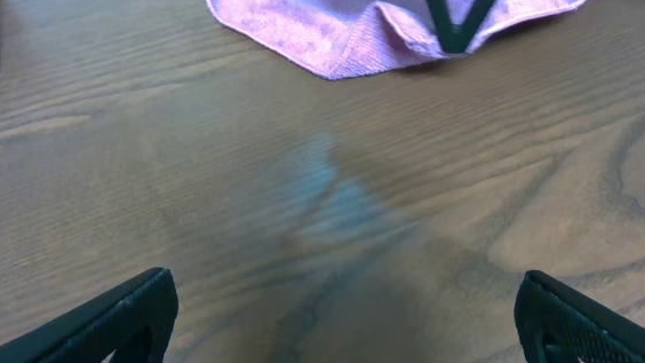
[request] Does the cloth at pixel <328, 6> lie on the left-hand or right-hand side of the gripper?
[reply] left
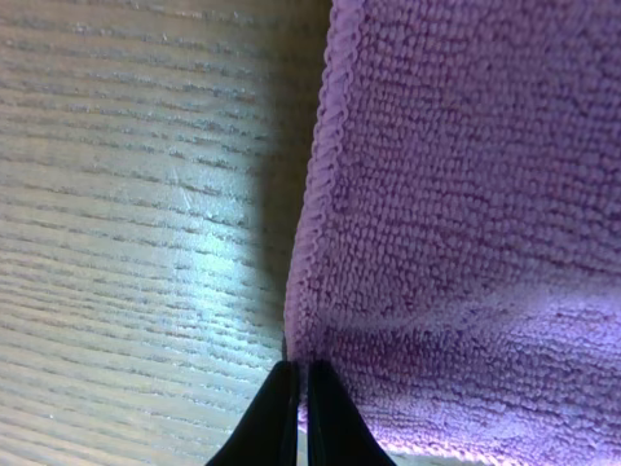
[request] Does the cloth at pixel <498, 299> lie on the left-hand or right-hand side of the gripper?
[reply] right
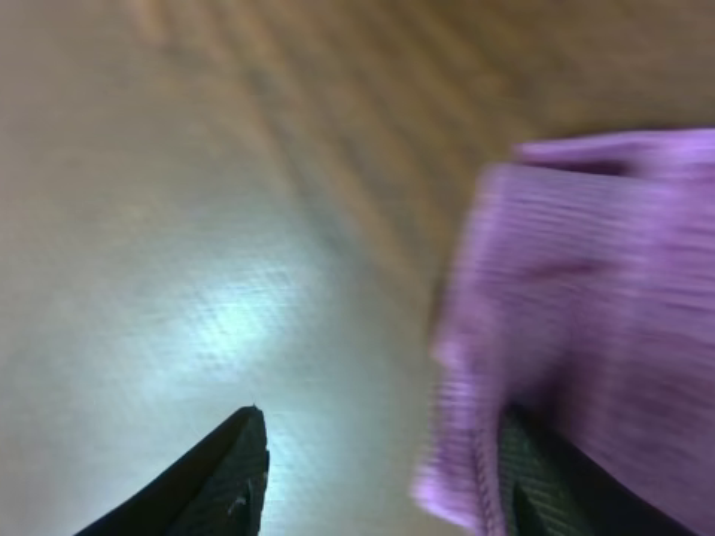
[request] Does the cloth at pixel <650, 317> lie on the left-hand or right-hand side of the gripper?
[reply] right
